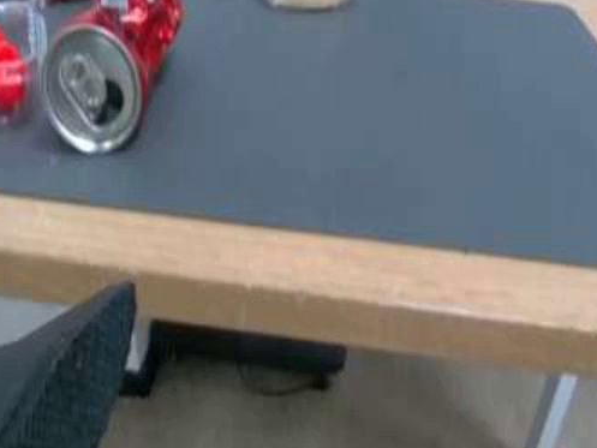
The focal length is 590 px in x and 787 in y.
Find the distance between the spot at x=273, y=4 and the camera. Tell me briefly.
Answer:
52.4 cm.
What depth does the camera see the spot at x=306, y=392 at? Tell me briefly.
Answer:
I'd say 122.5 cm.
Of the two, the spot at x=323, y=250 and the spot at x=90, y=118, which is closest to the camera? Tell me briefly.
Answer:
That's the spot at x=323, y=250.
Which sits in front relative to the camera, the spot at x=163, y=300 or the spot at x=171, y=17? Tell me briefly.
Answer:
That's the spot at x=163, y=300.
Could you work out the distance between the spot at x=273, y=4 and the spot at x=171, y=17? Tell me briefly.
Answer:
It's about 15.8 cm.
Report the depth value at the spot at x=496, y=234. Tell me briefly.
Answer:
Close to 28.6 cm.
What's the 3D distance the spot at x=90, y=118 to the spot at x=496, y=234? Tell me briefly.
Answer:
I get 21.9 cm.
